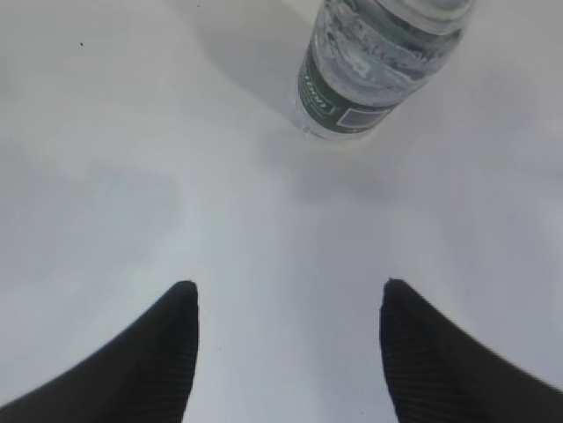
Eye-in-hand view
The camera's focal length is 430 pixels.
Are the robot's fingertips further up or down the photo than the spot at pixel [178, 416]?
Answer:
The robot's fingertips are further up in the photo.
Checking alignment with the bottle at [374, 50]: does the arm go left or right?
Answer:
My answer: right.
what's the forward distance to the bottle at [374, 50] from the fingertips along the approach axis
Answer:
It's 7.0 centimetres.
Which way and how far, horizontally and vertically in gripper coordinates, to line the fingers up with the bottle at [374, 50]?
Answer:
The gripper should go 3.2 centimetres to the right and 6.6 centimetres up.
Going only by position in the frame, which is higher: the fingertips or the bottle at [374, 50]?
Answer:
The bottle at [374, 50] is higher in the frame.
